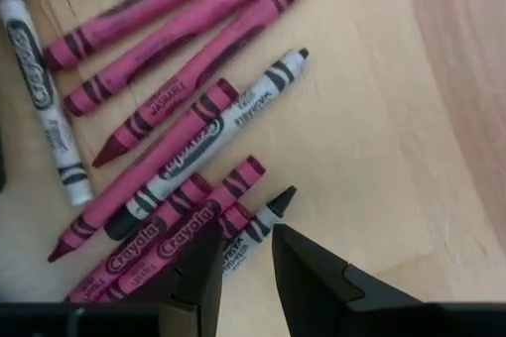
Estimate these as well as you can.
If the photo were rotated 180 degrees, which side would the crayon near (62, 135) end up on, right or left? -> Right.
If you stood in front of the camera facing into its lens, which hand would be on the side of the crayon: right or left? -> Right.
